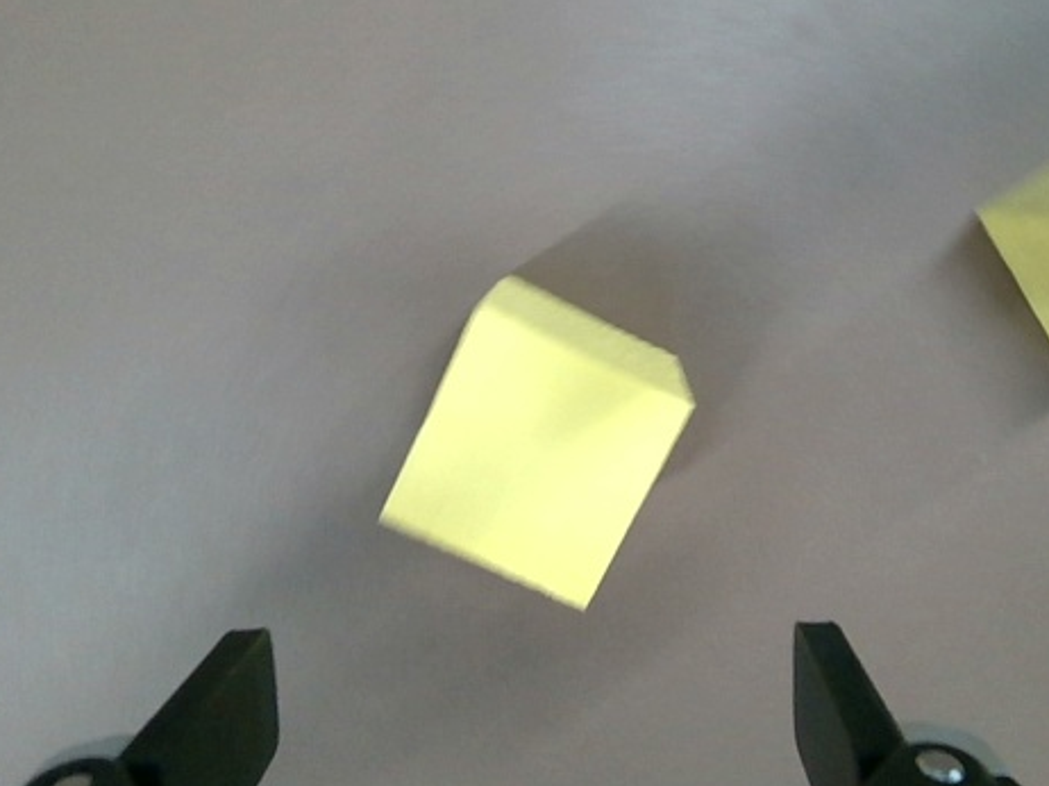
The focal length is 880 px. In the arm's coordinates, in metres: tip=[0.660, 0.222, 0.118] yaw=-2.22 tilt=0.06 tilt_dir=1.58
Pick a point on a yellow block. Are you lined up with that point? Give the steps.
Yellow block: pixel (555, 421)
Where the gripper would land: (560, 516)
Error right in the picture ≈ -0.001 m
Error up in the picture ≈ 0.026 m
Picture right, in the arm's axes = (cos(yaw), sin(yaw)) = (cos(-2.22), sin(-2.22)) = (-0.605, -0.797)
Picture up, in the arm's axes = (-sin(yaw), cos(yaw)) = (0.797, -0.605)
Move = error right × picture right + error up × picture up = -0.001 × (-0.605, -0.797) + 0.026 × (0.797, -0.605) = (0.021, -0.015) m
Target = tip + move = (0.660, 0.222) + (0.021, -0.015) = (0.681, 0.207) m
Length of the move = √(0.021² + (-0.015)²) = 0.026 m
Lined up (within 0.02 m)? 0.026 ≥ 0.02, so no
